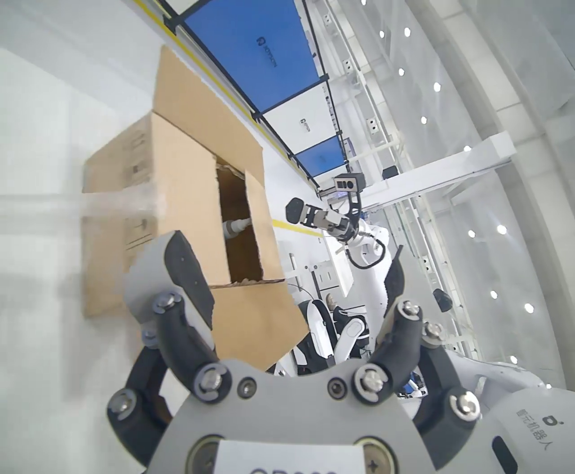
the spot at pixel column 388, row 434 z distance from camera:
5 cm.
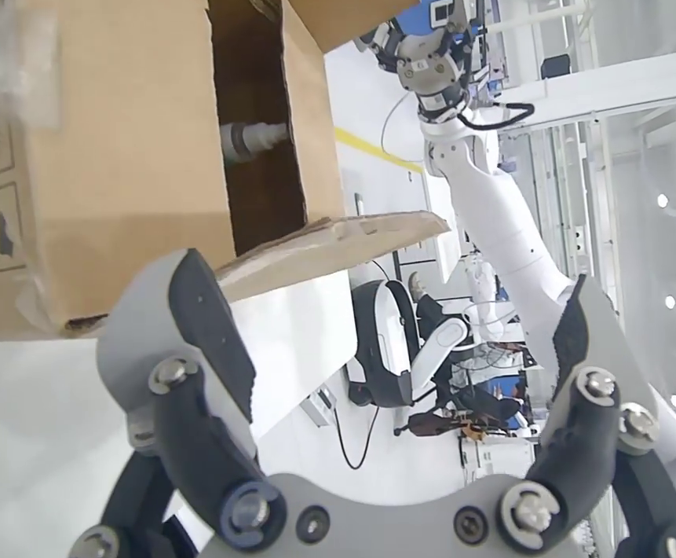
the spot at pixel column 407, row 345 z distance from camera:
222 cm.
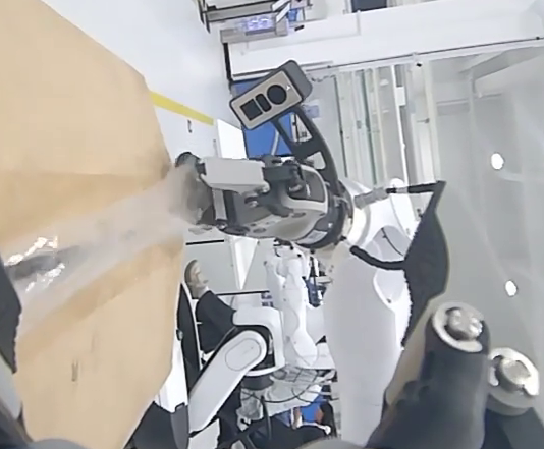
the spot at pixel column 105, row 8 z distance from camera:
254 cm.
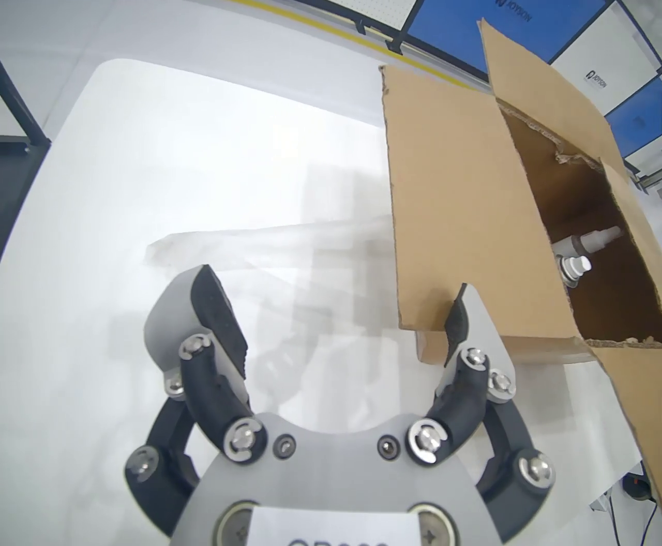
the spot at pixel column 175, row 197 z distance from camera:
25 cm.
